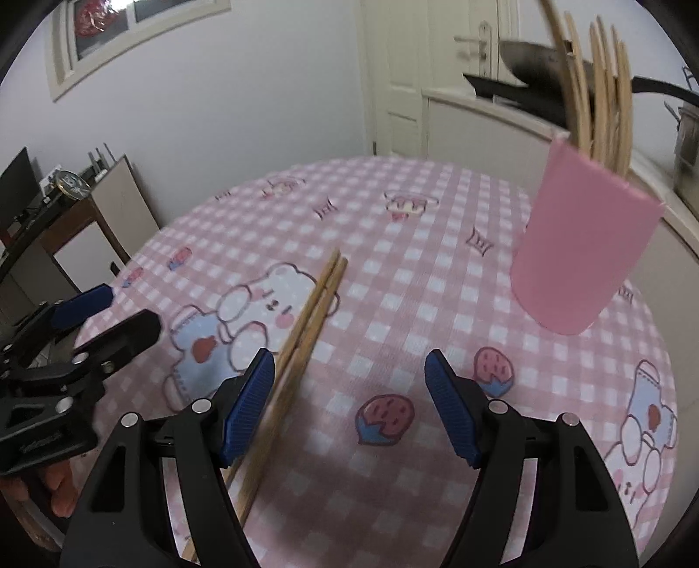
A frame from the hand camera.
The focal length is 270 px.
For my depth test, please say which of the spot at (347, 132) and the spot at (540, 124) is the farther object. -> the spot at (347, 132)
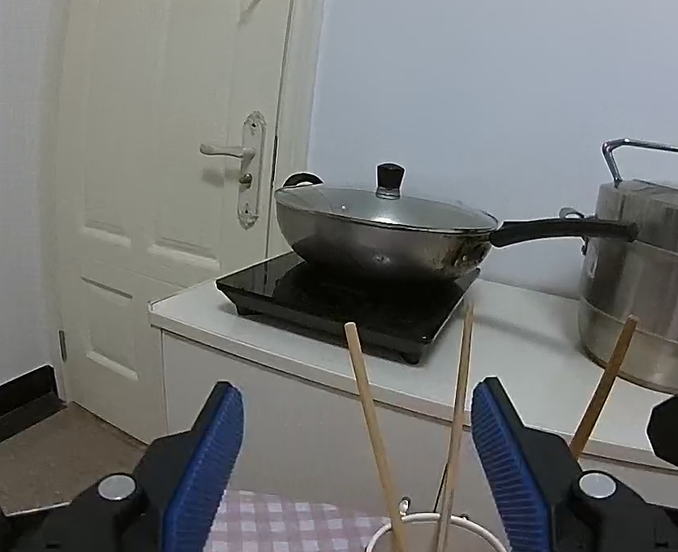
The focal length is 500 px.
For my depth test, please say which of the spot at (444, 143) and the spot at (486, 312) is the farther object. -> the spot at (444, 143)
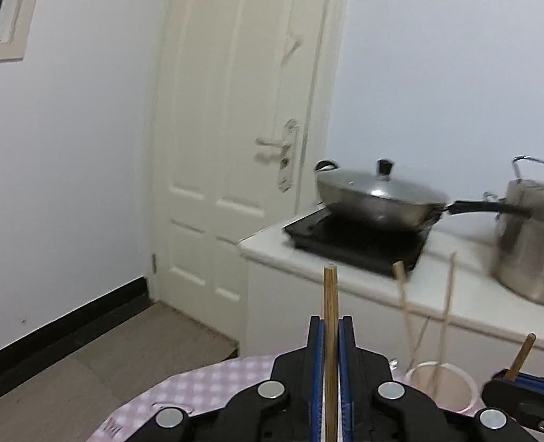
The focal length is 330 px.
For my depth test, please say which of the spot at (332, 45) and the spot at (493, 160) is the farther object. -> the spot at (332, 45)
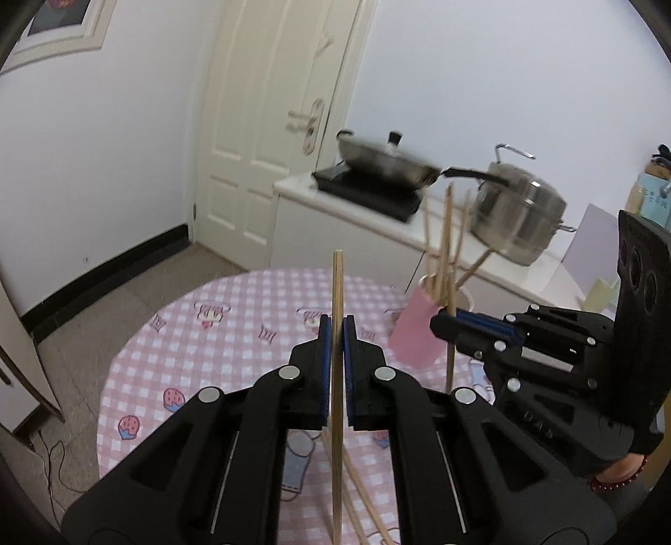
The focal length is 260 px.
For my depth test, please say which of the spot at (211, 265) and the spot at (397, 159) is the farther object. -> the spot at (211, 265)
